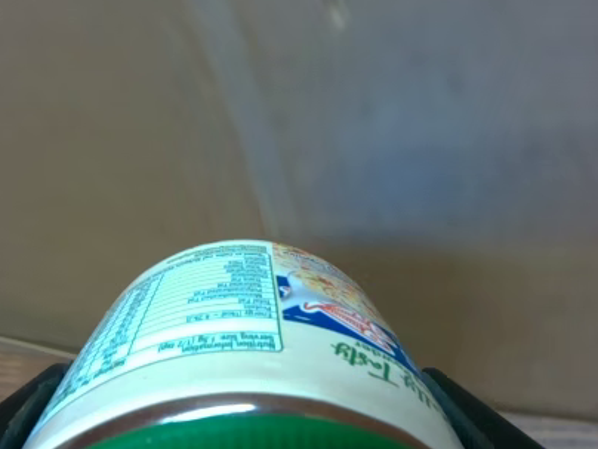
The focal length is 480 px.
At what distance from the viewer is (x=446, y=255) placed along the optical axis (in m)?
0.201

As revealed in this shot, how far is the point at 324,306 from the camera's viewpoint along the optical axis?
0.084 m

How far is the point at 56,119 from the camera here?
7.66 inches

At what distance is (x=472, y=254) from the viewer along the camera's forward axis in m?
0.197

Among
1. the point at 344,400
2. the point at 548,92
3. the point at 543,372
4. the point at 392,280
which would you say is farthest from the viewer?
the point at 543,372

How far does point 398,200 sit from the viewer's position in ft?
0.608

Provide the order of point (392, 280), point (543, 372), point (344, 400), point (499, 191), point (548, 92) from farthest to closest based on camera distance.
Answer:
point (543, 372) > point (392, 280) > point (499, 191) > point (548, 92) > point (344, 400)

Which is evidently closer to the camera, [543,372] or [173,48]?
[173,48]

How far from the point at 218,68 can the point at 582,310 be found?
0.173m

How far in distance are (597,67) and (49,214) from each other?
24.8 centimetres

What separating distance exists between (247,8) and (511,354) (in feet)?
0.648

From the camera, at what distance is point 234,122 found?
0.174m

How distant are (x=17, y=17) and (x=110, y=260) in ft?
0.468

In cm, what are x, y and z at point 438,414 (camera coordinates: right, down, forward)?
(2.1, 2.9, 7.6)

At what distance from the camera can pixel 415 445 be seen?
0.209 ft

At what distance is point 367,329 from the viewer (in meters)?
0.083

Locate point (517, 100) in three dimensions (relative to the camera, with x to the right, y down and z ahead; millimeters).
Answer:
(64, -37, 147)

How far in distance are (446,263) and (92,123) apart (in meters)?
0.157

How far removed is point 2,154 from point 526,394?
11.55 inches

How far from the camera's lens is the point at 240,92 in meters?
0.165

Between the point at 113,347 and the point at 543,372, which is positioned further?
the point at 543,372

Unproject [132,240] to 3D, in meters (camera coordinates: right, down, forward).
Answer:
(-0.088, 0.009, 0.248)

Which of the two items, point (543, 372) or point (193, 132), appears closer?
point (193, 132)
